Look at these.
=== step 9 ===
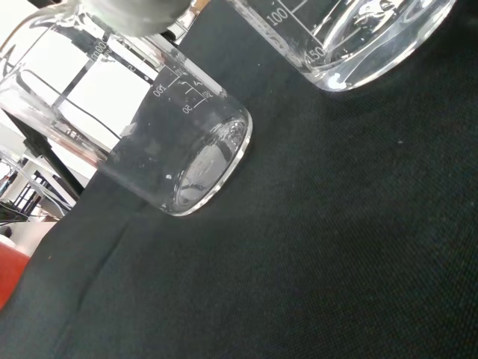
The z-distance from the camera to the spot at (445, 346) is 82 mm.
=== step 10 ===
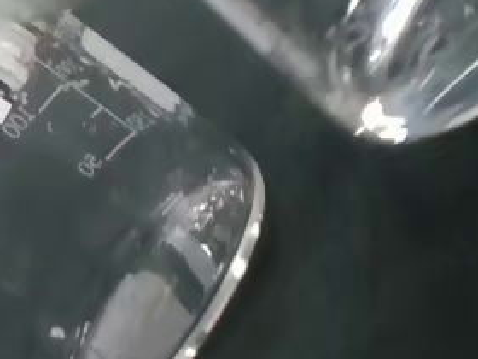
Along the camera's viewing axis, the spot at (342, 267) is 150 mm out.
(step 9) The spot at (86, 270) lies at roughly 291 mm from the camera.
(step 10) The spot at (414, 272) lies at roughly 134 mm from the camera.
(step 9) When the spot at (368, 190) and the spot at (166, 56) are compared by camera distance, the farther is the spot at (166, 56).
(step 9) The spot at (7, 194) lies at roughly 1997 mm from the camera.
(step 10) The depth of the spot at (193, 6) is 332 mm.
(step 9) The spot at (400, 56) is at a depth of 147 mm.
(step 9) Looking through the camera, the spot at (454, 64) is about 126 mm away.
